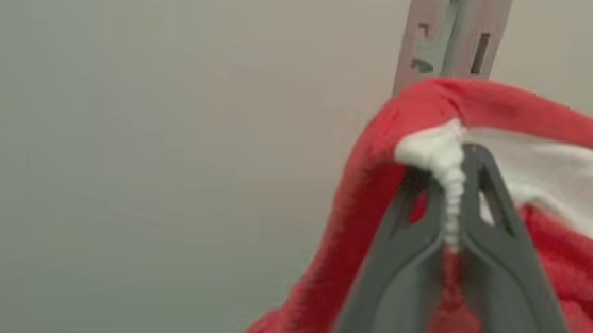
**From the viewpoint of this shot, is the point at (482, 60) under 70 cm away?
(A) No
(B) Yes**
(B)

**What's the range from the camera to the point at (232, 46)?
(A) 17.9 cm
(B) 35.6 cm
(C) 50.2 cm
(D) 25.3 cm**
(B)

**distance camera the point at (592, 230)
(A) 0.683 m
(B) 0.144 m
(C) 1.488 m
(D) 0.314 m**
(B)

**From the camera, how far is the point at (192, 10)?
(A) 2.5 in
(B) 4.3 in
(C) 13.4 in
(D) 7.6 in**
(C)

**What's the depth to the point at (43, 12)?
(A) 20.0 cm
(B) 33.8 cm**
(B)

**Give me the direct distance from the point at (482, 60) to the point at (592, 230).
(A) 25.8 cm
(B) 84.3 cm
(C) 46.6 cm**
(A)

